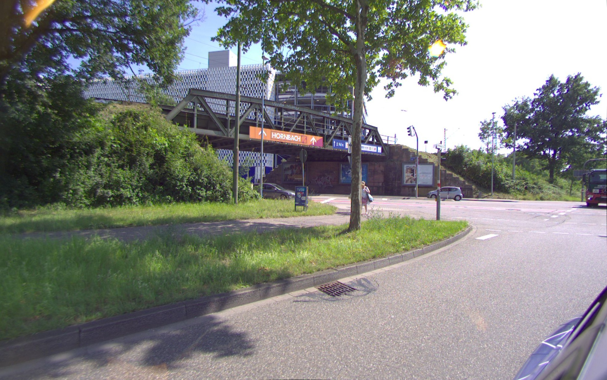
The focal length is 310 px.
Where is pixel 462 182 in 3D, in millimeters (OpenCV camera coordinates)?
(20180, -431, 38829)

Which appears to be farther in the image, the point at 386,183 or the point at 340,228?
the point at 386,183

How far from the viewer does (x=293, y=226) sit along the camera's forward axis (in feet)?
30.8

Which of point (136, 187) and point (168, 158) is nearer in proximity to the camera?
point (136, 187)

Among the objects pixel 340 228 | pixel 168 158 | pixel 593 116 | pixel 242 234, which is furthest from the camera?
pixel 593 116

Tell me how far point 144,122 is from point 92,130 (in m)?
2.57

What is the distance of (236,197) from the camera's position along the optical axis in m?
17.2

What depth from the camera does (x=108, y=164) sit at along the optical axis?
1513cm

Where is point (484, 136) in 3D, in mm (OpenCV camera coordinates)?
(29480, -7555, 49958)

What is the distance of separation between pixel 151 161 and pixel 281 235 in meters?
10.5

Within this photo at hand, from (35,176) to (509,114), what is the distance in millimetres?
69644

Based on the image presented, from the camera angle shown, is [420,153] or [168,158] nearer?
[168,158]

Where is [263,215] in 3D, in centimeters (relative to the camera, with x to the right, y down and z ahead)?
(-145, 111, 1248)

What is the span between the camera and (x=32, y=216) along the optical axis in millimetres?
10368

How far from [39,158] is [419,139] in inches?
1207

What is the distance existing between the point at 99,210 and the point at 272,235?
26.7ft

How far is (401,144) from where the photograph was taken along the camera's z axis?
41026 mm

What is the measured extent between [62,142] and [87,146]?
102 centimetres

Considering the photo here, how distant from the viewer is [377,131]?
4002 cm

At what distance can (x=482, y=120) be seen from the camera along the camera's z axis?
48.9 m

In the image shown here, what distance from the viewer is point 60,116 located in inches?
483

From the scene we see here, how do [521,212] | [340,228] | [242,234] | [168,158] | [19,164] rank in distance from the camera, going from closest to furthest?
[242,234]
[340,228]
[19,164]
[168,158]
[521,212]

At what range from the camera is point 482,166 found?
1613 inches
